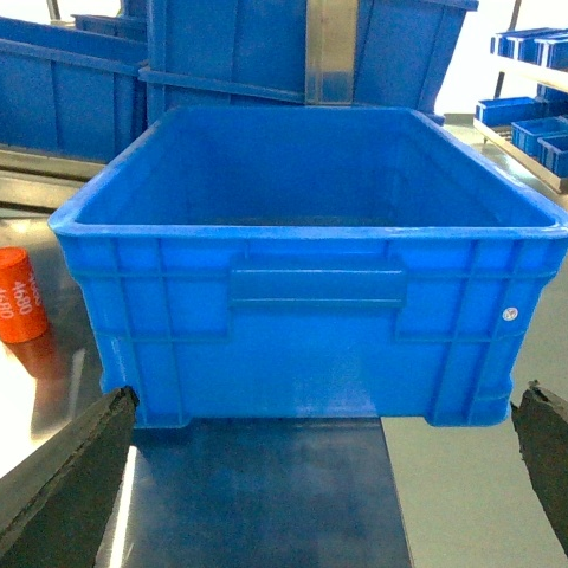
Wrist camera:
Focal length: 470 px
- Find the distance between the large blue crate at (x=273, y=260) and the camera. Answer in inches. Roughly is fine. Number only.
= 11
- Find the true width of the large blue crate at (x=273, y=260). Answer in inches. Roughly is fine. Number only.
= 12
